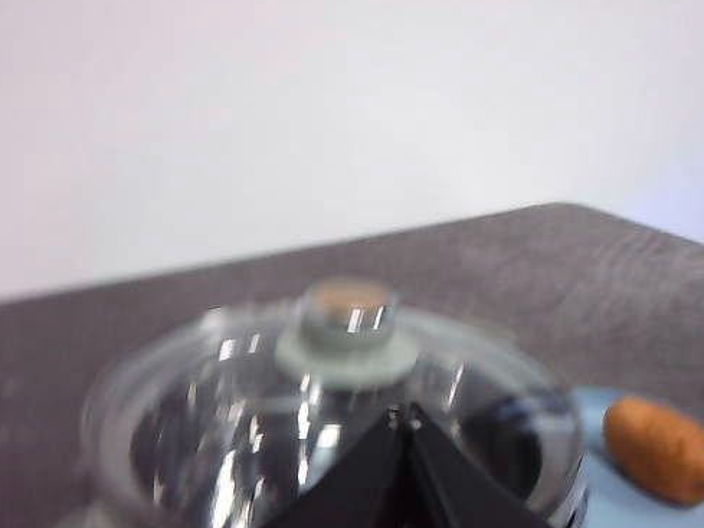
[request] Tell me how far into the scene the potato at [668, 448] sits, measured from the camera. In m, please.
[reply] Its depth is about 0.444 m.
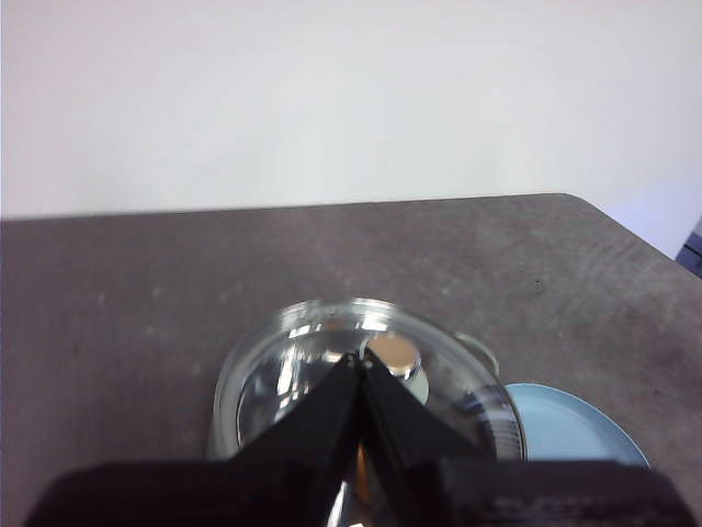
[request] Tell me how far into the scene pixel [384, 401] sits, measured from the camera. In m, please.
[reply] Its depth is about 0.099 m.
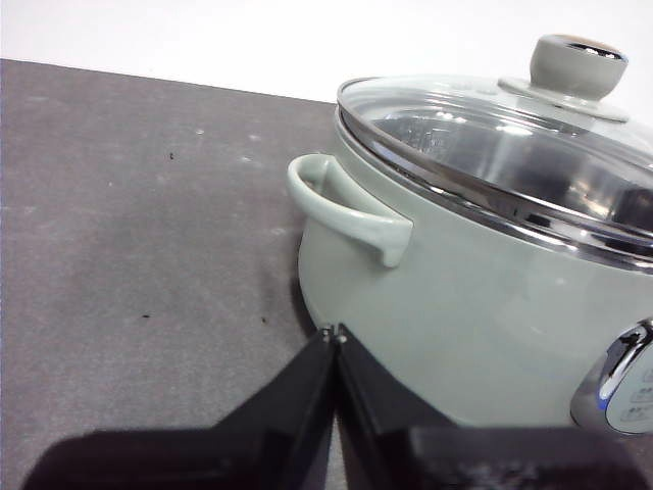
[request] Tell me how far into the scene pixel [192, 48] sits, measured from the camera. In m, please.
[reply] Its depth is about 0.702 m.
